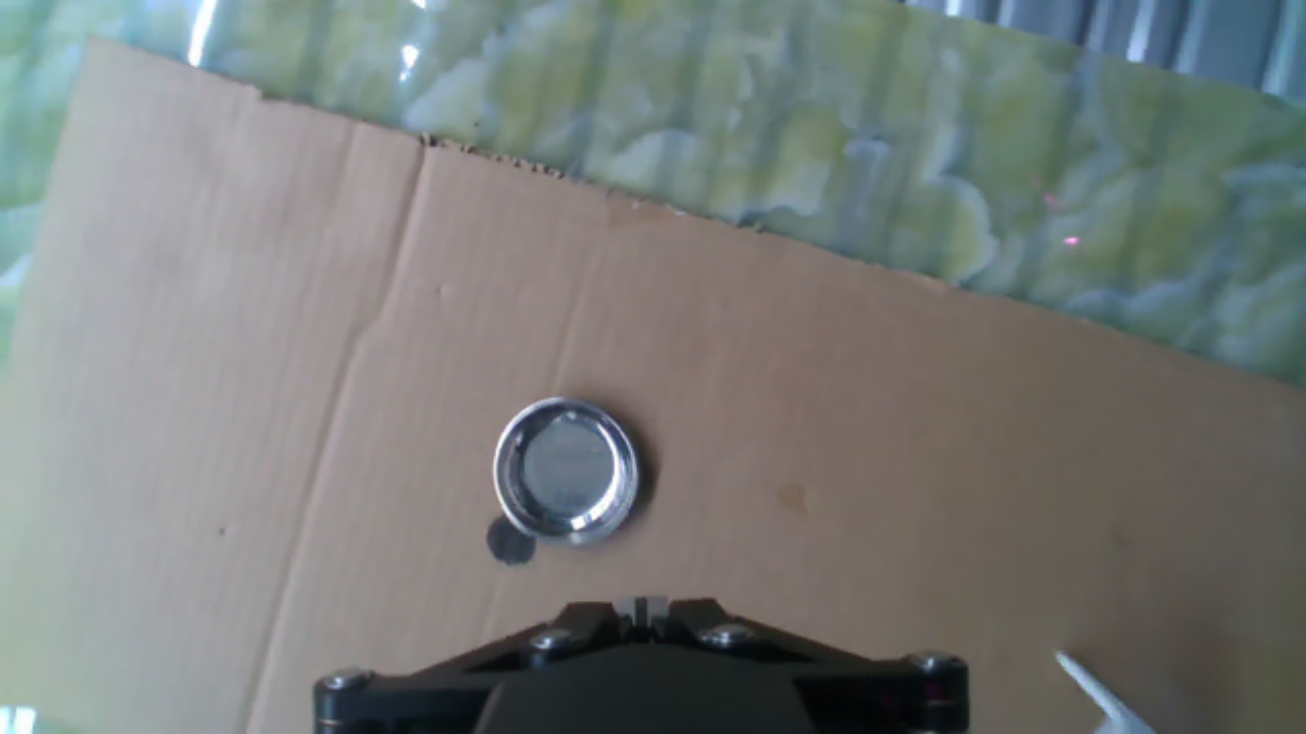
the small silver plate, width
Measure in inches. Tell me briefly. Around 2.4 inches, I'd say.
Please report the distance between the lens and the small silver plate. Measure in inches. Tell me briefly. I'd estimate 15.5 inches.
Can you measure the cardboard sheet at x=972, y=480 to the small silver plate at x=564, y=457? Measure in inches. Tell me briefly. approx 6.8 inches
